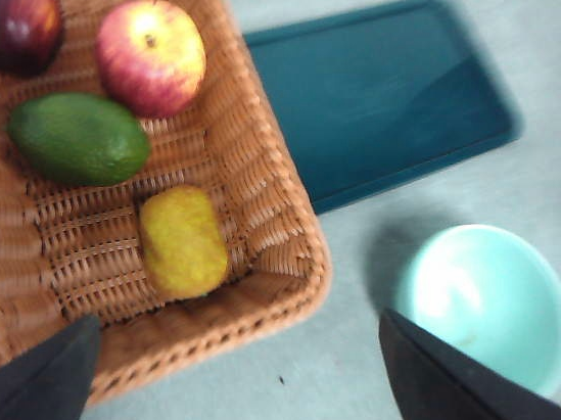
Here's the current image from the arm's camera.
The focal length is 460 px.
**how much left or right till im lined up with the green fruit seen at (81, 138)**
9 centimeters left

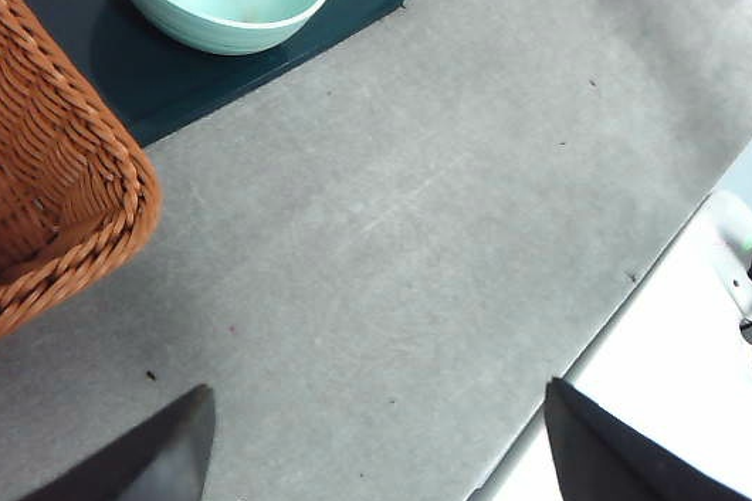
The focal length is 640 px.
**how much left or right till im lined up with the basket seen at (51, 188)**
15 centimeters left

